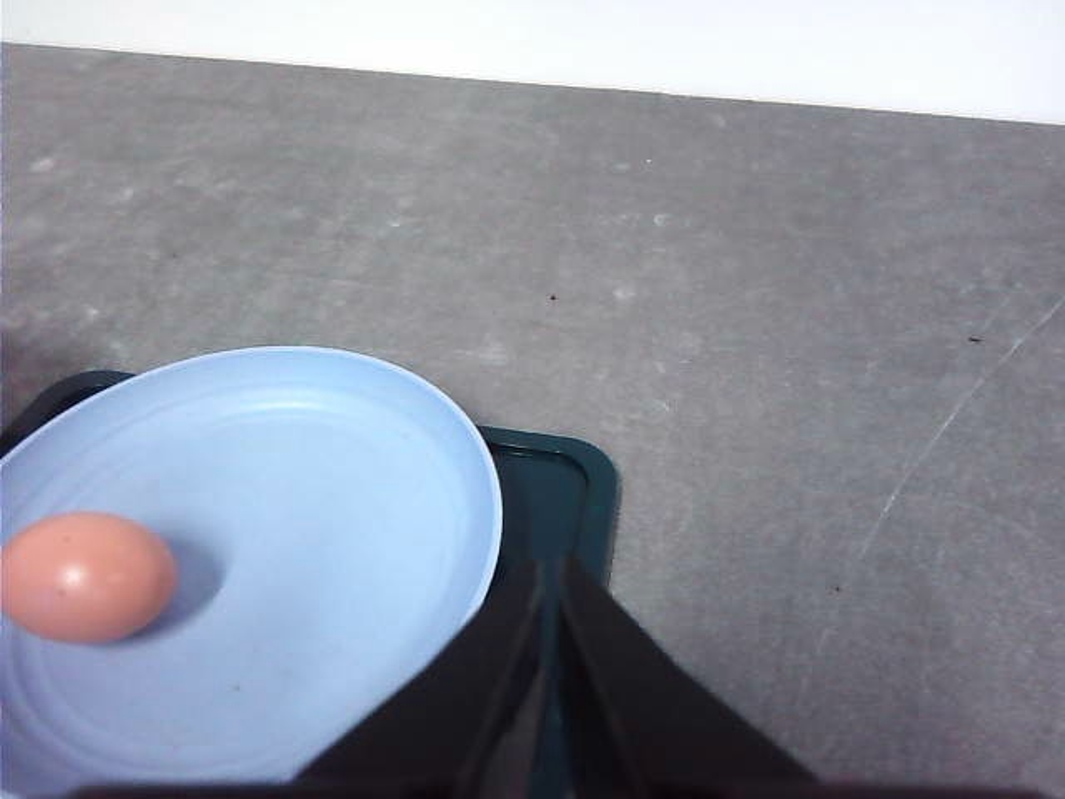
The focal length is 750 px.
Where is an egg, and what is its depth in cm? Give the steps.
Pixel: (90, 575)
Opposite edges: (89, 511), (89, 641)
Apparent size = 641 - 511 = 130 px
True size ~ 4.3 cm
Depth = focal length * true size / apparent size = 750 * 4.3 / 130 = 24.8 cm
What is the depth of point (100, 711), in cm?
24.2
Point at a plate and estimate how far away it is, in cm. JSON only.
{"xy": [320, 491], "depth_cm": 30.8}
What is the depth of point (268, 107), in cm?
58.5
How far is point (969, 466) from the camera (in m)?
0.34
